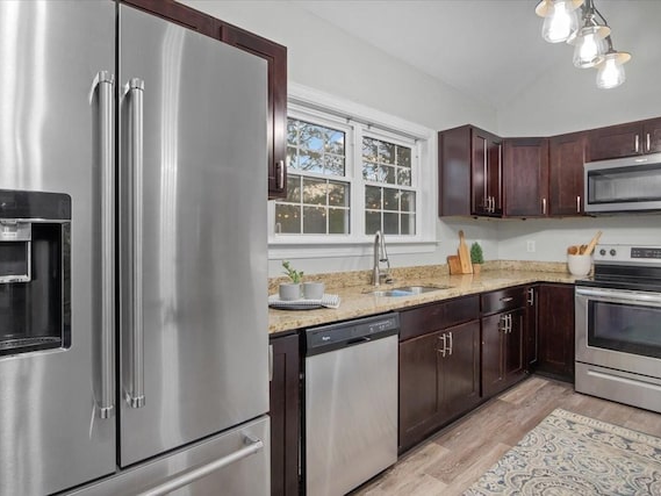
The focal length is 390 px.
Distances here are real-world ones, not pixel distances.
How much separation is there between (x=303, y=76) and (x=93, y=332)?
210 cm

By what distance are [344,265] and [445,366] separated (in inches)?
37.7

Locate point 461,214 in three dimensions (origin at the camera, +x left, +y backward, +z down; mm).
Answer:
(-1181, -3551, -303)

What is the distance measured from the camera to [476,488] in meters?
2.01

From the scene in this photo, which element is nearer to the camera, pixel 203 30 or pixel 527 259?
pixel 203 30

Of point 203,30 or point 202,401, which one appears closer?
point 202,401

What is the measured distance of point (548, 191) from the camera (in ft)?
12.4

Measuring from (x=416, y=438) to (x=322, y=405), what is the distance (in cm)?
88

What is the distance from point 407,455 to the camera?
231 cm

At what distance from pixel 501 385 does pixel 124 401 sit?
2854 millimetres

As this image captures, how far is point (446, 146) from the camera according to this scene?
3.61 meters

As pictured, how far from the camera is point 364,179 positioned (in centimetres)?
312

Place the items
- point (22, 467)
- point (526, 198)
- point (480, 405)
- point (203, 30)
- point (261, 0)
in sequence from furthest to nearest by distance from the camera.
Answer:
point (526, 198) > point (480, 405) > point (261, 0) > point (203, 30) > point (22, 467)

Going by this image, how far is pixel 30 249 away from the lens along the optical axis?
94 cm

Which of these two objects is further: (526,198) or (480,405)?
(526,198)

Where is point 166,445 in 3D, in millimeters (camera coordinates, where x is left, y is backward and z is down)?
(468, -1130, 565)

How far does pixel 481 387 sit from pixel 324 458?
157 centimetres

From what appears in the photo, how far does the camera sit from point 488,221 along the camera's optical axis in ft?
14.3

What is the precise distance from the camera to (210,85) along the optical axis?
120 cm

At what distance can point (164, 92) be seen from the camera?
1.10 meters

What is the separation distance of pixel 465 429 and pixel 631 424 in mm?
1165

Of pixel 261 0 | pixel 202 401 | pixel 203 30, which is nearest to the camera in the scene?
pixel 202 401

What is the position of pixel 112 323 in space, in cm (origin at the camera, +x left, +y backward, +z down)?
(56, -101, 19)
